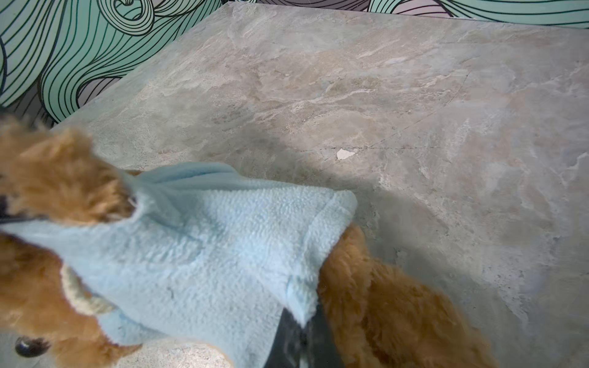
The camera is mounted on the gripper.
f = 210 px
Estimate the camera's range to the surface at 498,63. (Unit: centimeters) A rough figure will do. Don't use digits. -> Twenty-seven centimetres
I need the actual distance from the surface at 270,277 to the surface at 220,319, not the on-screen one. (Unit: centimeters) A rough figure will do. Don't use digits. -> Three centimetres
What is the depth value of the surface at 270,277, in centimeters? A rough figure will do. Don't use digits. -> Eight centimetres
the depth at the surface at 189,255, in centimeters? A rough figure will do. Don't use digits. -> Eight centimetres
Quick one: the surface at 169,233 nearer the lens than the surface at 501,126? Reply YES or NO. -> YES
